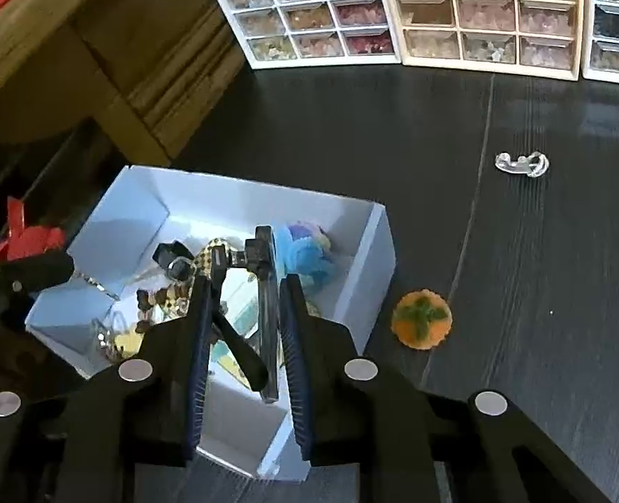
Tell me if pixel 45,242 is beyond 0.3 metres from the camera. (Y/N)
N.
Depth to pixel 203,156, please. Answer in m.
Approx. 0.413 metres.
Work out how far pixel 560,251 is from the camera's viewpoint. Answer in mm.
Approx. 257 millimetres.
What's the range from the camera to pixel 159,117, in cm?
Approx. 53.3 centimetres.
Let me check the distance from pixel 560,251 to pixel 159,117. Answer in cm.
Approx. 49.7 centimetres.
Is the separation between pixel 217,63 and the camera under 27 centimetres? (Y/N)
N.
